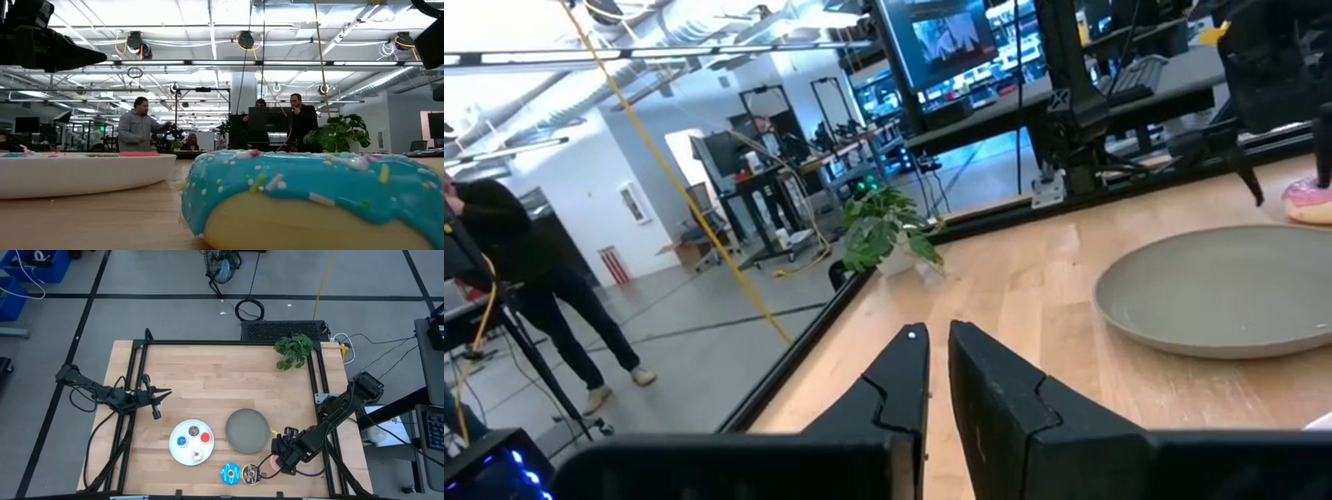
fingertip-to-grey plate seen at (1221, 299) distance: 396 mm
